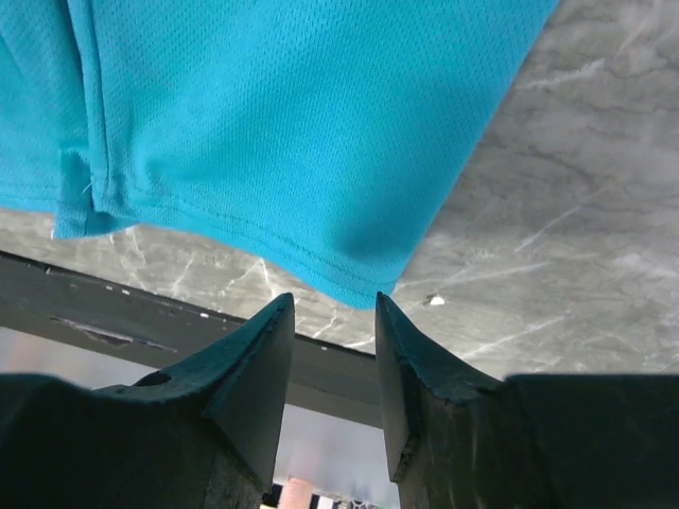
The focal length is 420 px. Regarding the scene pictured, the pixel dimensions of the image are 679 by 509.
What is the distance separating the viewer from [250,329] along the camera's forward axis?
0.355ft

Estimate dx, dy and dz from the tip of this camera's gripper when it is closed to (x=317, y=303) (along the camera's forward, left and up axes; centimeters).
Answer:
(7.7, 1.1, -0.9)

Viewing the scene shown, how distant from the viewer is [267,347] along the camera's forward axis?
0.344ft

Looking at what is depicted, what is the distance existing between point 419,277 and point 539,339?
0.242 ft

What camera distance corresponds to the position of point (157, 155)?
149mm

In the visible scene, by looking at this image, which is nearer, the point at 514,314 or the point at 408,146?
the point at 408,146

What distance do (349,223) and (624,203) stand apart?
0.094 metres

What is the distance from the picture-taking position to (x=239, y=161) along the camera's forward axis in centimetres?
14.7

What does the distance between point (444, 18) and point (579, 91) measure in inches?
1.71

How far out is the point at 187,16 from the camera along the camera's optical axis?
0.115 meters

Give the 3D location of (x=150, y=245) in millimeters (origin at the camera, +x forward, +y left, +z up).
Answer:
(218, 104, 4)

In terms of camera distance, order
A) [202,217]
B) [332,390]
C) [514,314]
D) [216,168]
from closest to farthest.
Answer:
[216,168]
[202,217]
[514,314]
[332,390]

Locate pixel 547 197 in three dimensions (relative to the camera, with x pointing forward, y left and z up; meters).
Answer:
(0.142, -0.068, 0.019)

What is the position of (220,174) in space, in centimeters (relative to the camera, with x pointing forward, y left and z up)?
(15.3, 4.7, 2.9)

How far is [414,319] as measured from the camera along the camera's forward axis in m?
0.218

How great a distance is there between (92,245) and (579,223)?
240mm

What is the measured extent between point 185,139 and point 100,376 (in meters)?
0.374

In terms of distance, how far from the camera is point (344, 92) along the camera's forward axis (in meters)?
0.121

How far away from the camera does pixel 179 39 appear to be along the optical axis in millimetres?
121

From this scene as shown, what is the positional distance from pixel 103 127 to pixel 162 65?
0.036m

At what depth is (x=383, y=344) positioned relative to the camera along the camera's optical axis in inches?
4.60

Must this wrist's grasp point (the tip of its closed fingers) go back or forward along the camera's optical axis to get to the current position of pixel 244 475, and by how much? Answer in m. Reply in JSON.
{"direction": "back", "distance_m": 0.066}

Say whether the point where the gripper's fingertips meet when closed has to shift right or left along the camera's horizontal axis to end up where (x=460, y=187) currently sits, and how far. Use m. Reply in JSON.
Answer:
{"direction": "right", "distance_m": 0.045}

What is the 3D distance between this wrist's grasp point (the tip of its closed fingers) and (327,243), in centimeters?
3.0

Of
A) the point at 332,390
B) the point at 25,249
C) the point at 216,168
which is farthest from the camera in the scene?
the point at 332,390

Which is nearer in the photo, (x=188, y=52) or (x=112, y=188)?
(x=188, y=52)

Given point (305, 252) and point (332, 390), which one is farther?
point (332, 390)
